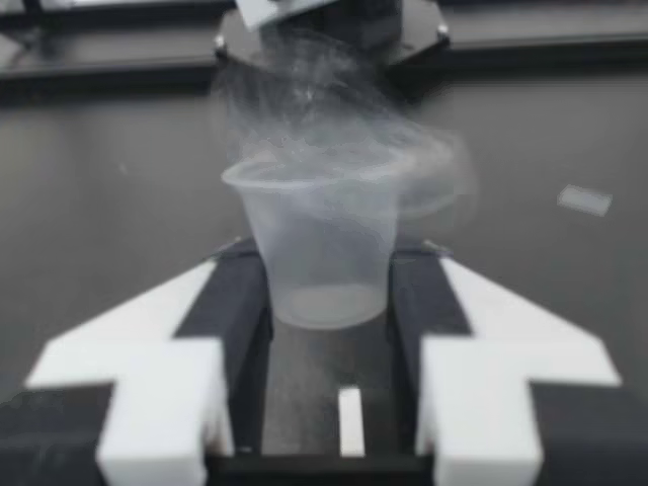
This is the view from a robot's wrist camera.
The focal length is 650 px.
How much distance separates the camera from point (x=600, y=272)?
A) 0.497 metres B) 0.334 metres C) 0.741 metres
B
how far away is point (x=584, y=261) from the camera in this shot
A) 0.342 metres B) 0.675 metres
A
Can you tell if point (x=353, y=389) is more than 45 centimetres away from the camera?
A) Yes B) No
B
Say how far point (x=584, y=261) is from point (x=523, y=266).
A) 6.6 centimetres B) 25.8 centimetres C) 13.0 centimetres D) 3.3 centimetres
D
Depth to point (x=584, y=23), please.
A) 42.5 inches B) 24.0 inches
B
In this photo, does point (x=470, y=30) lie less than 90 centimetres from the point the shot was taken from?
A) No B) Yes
B
